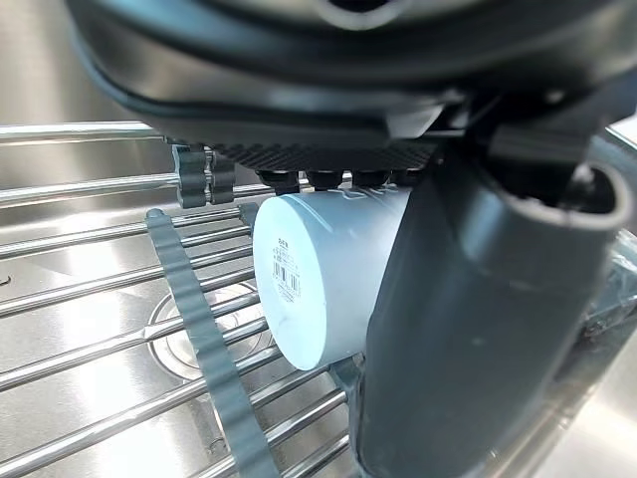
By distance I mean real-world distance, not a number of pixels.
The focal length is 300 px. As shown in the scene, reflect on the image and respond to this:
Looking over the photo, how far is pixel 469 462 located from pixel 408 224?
0.065 meters

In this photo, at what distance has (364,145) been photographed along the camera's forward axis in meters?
0.059

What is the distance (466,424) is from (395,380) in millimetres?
18

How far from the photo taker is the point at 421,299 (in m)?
0.063

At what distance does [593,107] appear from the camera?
4.4 centimetres

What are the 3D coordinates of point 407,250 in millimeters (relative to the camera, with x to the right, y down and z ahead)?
(15, -1, 60)

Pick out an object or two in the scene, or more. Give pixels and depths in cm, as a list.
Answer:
- cup [318, 285]: 8.2 cm

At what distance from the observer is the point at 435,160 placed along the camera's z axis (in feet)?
0.186

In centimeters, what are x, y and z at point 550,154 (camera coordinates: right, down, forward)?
(3.3, -1.5, 4.5)

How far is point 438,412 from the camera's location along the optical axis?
70mm

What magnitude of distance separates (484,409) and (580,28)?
7.0 centimetres

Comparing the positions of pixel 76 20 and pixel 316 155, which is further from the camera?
pixel 316 155

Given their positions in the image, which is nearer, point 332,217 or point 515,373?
point 515,373

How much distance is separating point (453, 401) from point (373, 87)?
66mm

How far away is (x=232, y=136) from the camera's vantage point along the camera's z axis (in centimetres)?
5.9

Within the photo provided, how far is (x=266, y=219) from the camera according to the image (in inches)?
4.02

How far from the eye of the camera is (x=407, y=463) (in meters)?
0.081

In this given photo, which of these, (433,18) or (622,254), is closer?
(433,18)
